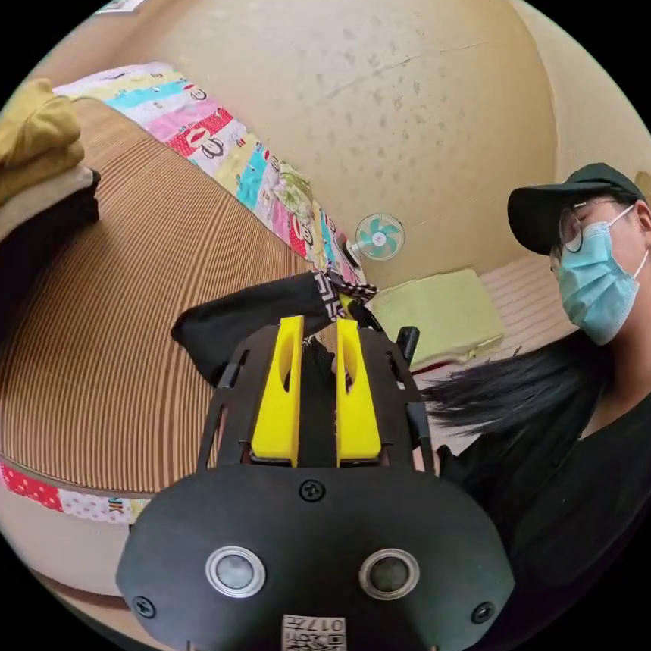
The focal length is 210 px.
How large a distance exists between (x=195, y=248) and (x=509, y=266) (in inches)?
136.61

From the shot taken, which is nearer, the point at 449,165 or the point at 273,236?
the point at 273,236

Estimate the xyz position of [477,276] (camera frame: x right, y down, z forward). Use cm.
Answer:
(186.4, -58.9, 218.9)

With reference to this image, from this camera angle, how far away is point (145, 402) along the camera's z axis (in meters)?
0.26

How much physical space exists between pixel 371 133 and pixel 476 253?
190.1cm

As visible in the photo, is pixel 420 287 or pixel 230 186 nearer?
pixel 230 186

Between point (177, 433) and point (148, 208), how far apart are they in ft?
1.64

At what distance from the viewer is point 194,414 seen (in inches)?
13.09

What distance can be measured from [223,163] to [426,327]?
2248 millimetres

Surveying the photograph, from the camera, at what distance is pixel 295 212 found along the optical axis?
3.562 ft

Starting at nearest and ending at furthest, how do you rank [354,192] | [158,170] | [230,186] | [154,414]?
[154,414], [158,170], [230,186], [354,192]

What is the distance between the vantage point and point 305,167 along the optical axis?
122.2 cm

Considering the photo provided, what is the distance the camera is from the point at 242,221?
64.9 centimetres

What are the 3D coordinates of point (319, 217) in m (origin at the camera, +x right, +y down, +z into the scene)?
(-0.041, -0.759, 1.391)

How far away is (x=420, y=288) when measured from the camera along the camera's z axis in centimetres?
236.4

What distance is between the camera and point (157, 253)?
35.9 cm

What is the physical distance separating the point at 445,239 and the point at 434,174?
775 millimetres

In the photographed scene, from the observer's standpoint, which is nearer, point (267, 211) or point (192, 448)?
point (192, 448)

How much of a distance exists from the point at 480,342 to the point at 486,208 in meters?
1.39

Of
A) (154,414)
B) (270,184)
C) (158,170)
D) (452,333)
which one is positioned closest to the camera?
(154,414)

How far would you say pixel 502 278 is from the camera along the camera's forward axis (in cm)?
225.1

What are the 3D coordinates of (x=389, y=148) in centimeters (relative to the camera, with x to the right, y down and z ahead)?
(45.1, -122.2, 113.3)

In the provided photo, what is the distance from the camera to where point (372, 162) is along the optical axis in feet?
4.02
